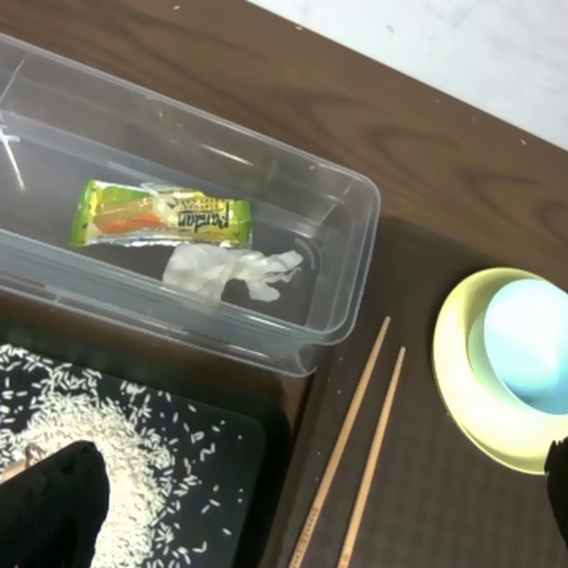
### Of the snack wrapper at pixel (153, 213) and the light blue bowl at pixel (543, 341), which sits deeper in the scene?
the light blue bowl

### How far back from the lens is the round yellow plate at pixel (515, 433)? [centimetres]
approximately 44.9 cm

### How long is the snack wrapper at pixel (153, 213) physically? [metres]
approximately 0.131 m

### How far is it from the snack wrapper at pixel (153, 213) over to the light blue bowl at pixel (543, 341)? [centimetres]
approximately 36.5 cm

